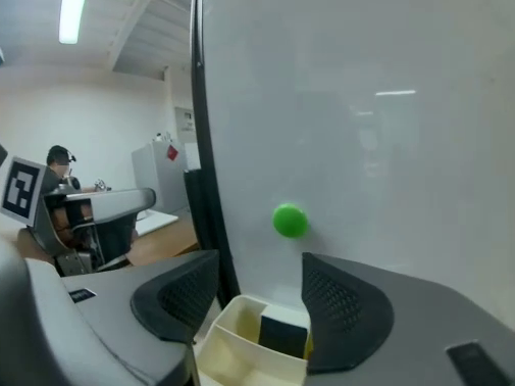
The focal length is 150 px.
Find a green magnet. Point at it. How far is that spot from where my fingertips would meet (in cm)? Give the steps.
Where the fingertips would meet: at (252, 247), depth ≈ 10.7 cm
Green magnet: at (290, 222), depth ≈ 14.3 cm
Ahead = object depth - fingertip depth = 14.3 - 10.7 = 3.6 cm
Right of the fingertips ≈ 3.4 cm
Down from the fingertips ≈ -0.8 cm
Straight-line distance = √(ahead² + right² + down²) = √(3.6² + 3.4² + (-0.8)²) = 5.0 cm
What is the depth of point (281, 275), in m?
0.162
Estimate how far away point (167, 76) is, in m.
2.393
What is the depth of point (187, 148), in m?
2.750
